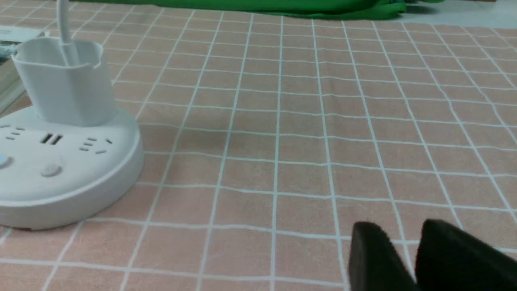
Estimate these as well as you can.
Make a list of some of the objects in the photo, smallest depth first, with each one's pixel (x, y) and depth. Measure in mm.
- white round plastic device: [52, 175], 268 mm
- white plastic box: [81, 95], 295 mm

